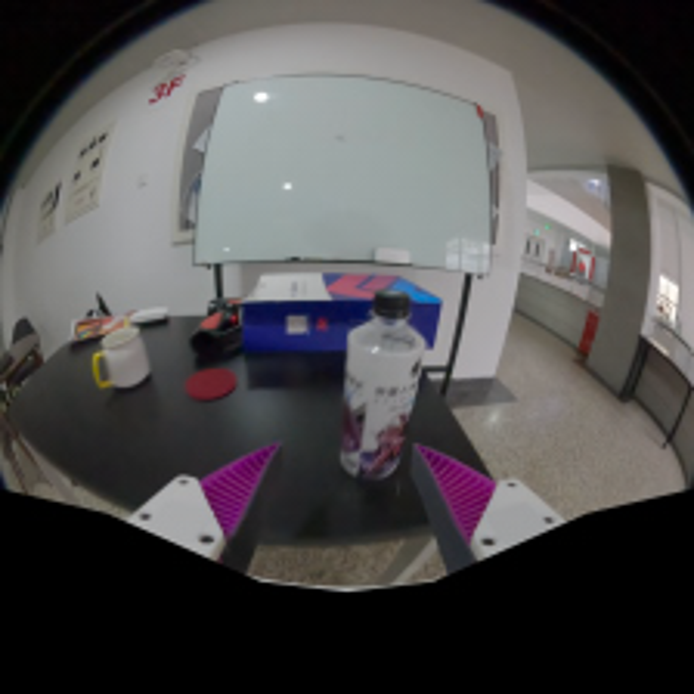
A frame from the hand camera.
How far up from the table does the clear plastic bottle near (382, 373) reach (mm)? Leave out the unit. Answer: 186
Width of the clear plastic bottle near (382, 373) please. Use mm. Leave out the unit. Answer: 62
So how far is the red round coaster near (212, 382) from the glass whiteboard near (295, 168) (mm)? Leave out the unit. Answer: 840
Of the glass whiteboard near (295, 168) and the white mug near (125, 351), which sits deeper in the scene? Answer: glass whiteboard
